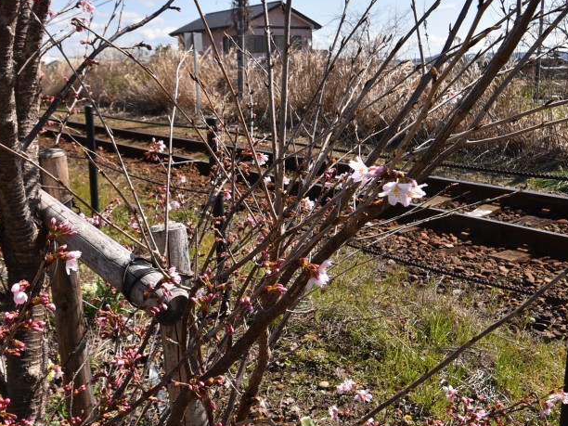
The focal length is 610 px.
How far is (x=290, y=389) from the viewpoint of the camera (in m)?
3.20

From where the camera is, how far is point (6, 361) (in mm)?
2120

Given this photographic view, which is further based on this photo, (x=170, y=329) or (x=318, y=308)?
(x=318, y=308)

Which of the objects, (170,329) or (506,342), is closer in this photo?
(170,329)

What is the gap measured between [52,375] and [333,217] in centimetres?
98

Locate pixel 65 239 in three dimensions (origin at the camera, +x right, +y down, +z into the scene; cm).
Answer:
(-73, 9, 200)

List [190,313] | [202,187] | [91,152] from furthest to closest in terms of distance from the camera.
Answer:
[202,187], [91,152], [190,313]

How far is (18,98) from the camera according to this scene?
2.03 metres

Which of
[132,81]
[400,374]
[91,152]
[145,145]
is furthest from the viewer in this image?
[132,81]

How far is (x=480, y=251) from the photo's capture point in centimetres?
528

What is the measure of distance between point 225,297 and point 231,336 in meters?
0.16

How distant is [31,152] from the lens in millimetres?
2071

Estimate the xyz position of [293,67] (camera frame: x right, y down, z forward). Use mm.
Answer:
(183, -2895, 12167)

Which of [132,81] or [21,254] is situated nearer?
[21,254]

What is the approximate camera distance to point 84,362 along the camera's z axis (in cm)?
238

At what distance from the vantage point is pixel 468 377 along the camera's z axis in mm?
3206

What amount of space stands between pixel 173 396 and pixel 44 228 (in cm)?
80

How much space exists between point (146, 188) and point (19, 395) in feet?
17.6

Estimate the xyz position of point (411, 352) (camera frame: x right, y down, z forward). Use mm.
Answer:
(676, 743, 3346)

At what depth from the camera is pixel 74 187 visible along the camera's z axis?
22.9 ft

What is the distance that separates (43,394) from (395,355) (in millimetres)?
1901

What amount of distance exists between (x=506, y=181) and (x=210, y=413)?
257 inches

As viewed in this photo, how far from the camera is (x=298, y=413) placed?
299 centimetres
